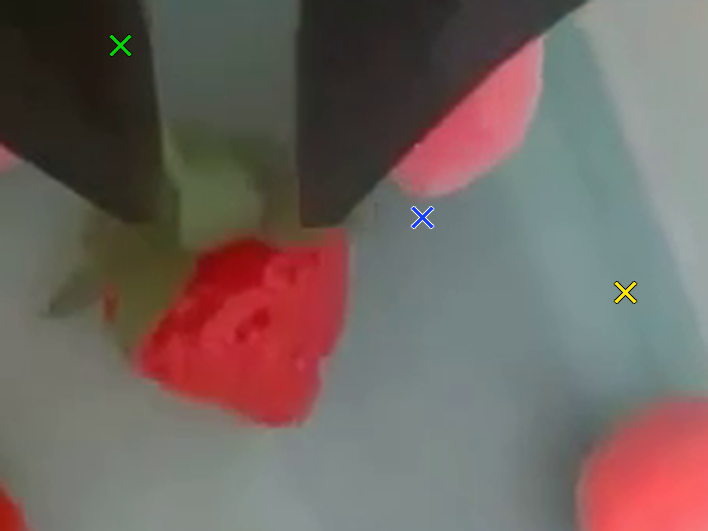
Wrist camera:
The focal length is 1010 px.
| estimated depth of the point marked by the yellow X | 16.2 centimetres |
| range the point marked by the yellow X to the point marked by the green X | 9.8 centimetres |
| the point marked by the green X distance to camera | 9.2 centimetres |
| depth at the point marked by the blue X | 15.3 centimetres |
